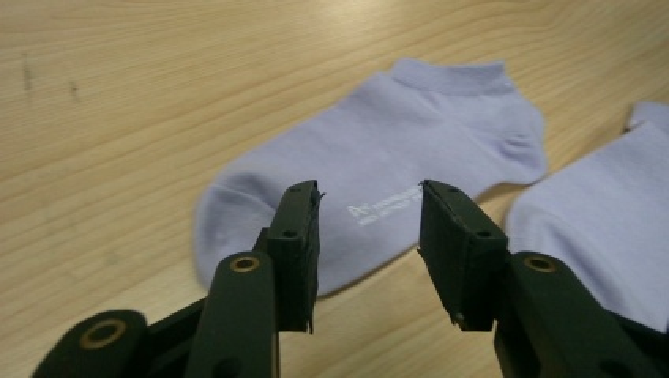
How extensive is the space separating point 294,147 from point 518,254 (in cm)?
11.2

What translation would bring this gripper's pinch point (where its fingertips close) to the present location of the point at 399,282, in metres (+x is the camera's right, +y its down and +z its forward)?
(0.017, 0.033, 0.030)

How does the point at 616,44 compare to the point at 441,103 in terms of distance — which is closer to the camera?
the point at 441,103

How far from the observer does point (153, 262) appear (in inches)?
5.51

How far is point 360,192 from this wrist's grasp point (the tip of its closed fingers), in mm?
39

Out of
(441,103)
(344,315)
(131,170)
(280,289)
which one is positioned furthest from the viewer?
(441,103)

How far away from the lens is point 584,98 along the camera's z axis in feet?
0.639

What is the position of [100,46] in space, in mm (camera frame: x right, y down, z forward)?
(-131, -80, 190)

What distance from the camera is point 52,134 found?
0.163 metres

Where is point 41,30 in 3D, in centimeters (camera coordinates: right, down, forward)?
(-16.5, -9.0, 19.2)

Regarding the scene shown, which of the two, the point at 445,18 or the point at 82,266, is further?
the point at 445,18

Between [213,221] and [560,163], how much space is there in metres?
0.171

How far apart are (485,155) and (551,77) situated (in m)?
0.083

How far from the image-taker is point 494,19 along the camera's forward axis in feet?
0.726

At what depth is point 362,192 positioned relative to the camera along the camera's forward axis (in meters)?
0.151

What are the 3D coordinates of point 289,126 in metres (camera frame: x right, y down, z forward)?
(-0.022, -0.031, 0.174)

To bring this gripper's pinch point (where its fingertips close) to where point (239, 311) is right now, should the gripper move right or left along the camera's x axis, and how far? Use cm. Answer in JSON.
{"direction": "left", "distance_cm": 2.6}

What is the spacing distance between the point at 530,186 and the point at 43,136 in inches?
9.30

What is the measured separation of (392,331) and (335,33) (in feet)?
0.550

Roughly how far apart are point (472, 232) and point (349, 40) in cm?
16.6

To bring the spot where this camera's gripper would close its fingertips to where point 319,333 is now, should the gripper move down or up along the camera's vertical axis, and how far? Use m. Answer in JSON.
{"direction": "down", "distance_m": 0.049}

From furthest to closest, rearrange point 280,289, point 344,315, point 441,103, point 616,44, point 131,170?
point 616,44, point 441,103, point 131,170, point 344,315, point 280,289

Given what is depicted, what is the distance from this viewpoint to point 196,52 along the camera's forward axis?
19.2 centimetres

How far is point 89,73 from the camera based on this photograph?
0.594 ft

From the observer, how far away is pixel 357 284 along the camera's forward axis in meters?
0.141

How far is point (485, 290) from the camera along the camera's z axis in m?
0.074

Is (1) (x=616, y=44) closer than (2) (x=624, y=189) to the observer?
No
